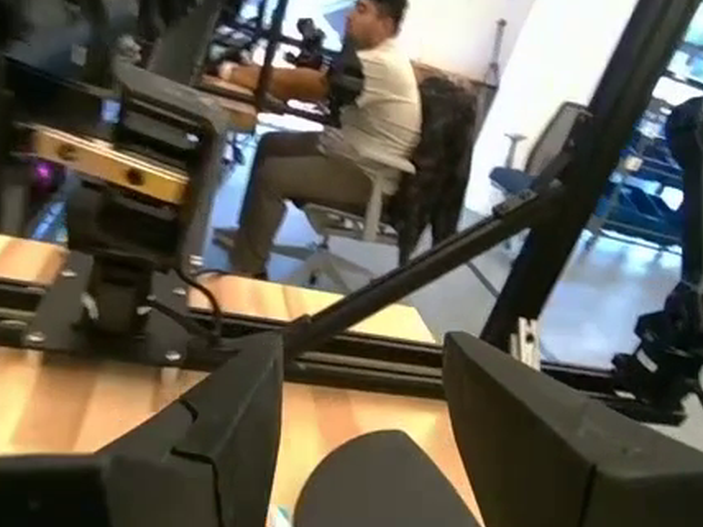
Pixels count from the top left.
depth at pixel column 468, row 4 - 4.08 m
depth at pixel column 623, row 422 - 0.07 m
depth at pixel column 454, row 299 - 2.87 m
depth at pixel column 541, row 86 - 4.06 m
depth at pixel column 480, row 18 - 4.15 m
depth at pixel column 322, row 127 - 1.98 m
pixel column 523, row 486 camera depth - 0.08 m
